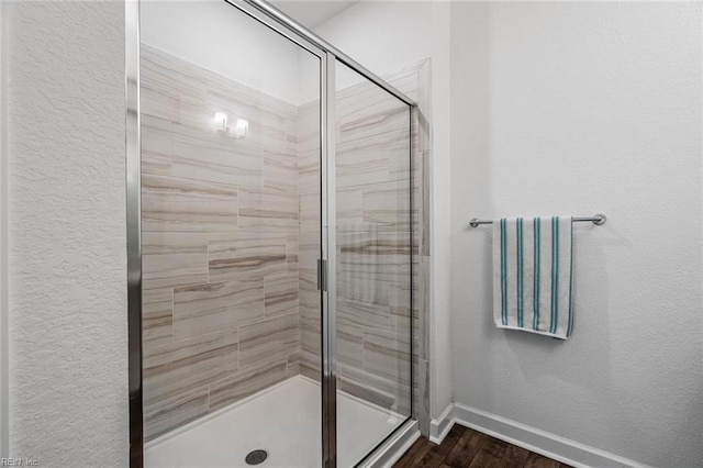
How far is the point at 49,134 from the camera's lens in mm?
506

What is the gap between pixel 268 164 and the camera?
1421 millimetres

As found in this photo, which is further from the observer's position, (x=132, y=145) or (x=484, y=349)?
(x=484, y=349)

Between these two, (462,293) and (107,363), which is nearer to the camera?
(107,363)

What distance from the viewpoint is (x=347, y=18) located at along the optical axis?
2.05 m

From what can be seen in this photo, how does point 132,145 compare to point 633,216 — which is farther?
point 633,216

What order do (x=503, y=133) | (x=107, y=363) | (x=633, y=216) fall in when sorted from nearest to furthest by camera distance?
1. (x=107, y=363)
2. (x=633, y=216)
3. (x=503, y=133)

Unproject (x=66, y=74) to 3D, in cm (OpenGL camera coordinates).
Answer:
(-45, 25, -53)

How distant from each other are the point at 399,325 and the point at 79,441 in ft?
4.42

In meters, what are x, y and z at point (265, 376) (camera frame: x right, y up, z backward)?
(-0.42, -0.70, -1.64)

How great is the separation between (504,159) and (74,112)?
168cm

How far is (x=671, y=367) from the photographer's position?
4.24 feet

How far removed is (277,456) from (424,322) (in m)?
0.91

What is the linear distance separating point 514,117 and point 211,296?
5.51ft

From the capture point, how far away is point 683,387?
127cm

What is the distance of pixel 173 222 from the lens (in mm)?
1333

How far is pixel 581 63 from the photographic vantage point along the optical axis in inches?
58.1

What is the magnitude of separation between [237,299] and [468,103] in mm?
1545

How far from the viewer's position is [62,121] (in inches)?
20.5

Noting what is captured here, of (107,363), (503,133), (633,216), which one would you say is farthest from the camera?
(503,133)

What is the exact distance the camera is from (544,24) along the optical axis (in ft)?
5.16

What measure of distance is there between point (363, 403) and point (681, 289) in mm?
1352

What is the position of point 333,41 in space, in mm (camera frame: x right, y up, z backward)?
(-115, 1227, -2129)
